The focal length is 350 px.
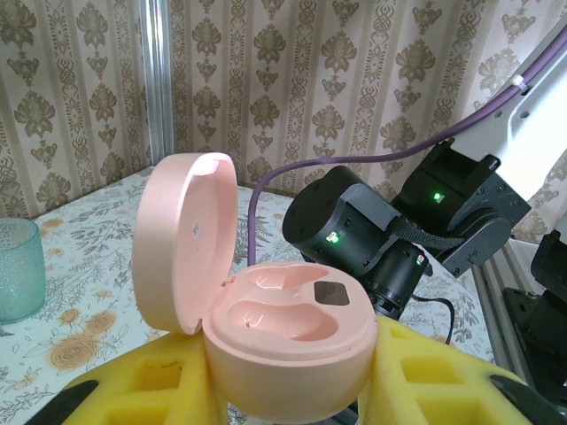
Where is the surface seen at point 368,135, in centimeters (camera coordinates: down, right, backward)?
(-15.5, 16.6, -69.3)

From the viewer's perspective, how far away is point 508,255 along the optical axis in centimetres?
60.8

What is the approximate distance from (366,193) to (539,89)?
0.14 m

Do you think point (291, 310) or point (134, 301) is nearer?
point (291, 310)

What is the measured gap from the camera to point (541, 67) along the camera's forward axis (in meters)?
0.24

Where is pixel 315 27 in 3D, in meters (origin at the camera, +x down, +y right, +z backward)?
(-0.349, 0.055, -0.645)

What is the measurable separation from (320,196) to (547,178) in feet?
1.93

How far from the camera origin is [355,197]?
23.1 cm

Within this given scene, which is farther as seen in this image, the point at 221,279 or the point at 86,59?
the point at 86,59

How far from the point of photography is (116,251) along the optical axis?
1.680 feet

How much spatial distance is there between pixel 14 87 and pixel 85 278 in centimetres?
31.7

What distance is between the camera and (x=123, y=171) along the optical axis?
76.6cm

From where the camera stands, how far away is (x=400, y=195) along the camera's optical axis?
30.1 centimetres

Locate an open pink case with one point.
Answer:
[283, 328]

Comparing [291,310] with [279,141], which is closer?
[291,310]

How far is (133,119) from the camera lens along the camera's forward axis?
2.492ft

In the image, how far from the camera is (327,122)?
0.71 meters
